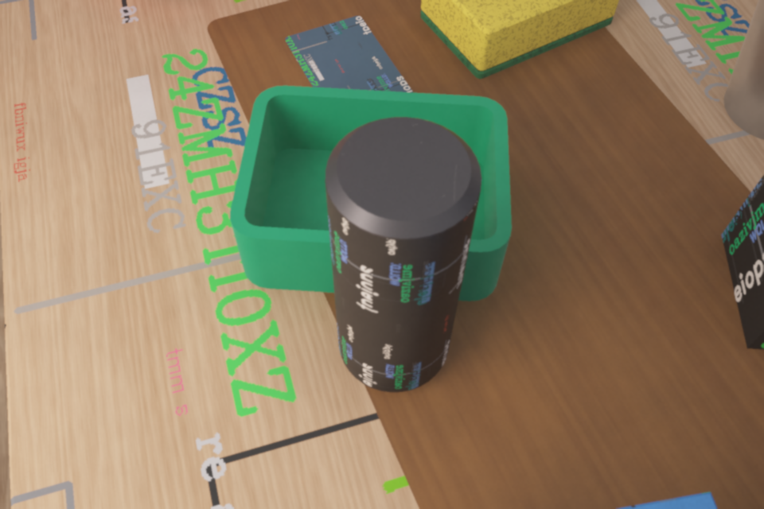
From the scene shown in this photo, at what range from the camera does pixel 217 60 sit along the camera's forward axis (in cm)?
46.5

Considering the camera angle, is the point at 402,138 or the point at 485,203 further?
the point at 485,203

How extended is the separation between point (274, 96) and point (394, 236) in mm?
180

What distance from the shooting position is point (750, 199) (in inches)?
14.32

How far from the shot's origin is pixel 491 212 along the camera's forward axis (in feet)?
1.201

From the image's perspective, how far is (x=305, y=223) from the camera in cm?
39.3

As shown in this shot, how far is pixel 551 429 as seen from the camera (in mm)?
335

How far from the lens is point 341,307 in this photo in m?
0.299

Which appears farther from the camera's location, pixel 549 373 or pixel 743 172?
pixel 743 172

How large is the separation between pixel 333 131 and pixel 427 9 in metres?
0.126

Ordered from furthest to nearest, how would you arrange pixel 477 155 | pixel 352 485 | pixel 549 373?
pixel 477 155, pixel 549 373, pixel 352 485

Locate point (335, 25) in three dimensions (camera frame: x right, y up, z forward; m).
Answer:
(-0.031, 0.151, 0.483)

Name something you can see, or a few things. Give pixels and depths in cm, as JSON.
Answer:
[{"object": "card", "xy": [345, 58], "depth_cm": 46.6}]

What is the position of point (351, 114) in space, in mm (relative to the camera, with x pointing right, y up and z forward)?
(-17, 75, 396)

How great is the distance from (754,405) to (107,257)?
1.073 feet

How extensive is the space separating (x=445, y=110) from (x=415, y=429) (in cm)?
16.6

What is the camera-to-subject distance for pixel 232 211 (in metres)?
0.344

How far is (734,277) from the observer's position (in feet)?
1.235
